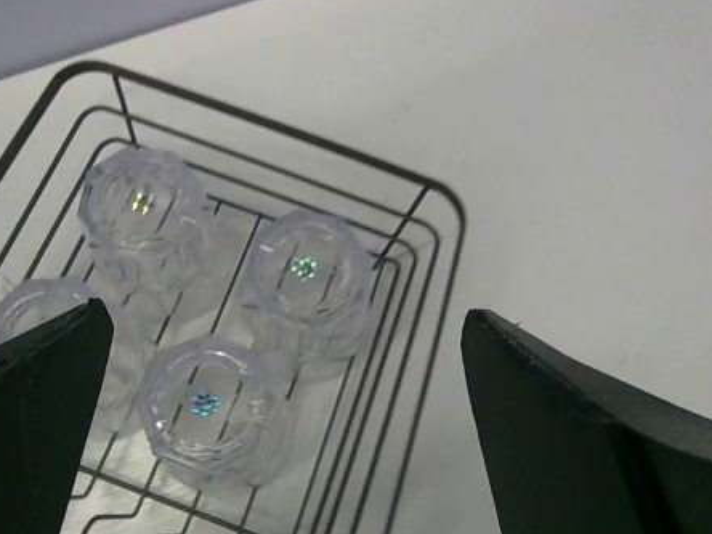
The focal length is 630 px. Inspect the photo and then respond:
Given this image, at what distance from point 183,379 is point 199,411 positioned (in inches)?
0.69

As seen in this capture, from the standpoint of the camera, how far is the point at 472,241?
18.53 inches

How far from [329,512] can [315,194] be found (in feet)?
0.718

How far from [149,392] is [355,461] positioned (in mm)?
158

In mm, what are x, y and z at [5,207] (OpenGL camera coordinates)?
(-251, 42, -430)

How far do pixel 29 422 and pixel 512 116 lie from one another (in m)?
0.470

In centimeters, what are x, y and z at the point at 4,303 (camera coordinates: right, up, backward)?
(-17.4, -1.8, -29.8)

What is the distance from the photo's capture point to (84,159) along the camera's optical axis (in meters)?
0.449

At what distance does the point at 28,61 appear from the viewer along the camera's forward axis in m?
0.466

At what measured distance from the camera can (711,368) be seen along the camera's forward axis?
462 millimetres

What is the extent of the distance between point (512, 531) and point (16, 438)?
0.089 metres

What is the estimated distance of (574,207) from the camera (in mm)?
491

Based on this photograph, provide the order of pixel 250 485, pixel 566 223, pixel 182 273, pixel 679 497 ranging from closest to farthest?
1. pixel 679 497
2. pixel 182 273
3. pixel 250 485
4. pixel 566 223

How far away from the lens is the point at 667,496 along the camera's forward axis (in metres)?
0.070

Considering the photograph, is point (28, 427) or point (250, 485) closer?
point (28, 427)

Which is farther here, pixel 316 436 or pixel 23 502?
pixel 316 436

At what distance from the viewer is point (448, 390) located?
43.2 cm

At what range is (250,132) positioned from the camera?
0.476 metres

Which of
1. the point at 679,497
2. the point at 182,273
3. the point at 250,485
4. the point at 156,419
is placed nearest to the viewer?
the point at 679,497

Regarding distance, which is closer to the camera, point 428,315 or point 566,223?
point 428,315

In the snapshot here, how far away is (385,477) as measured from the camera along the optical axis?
1.339ft

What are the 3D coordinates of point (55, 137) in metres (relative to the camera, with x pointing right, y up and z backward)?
(-0.226, 0.098, -0.453)

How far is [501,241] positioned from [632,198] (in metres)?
0.116
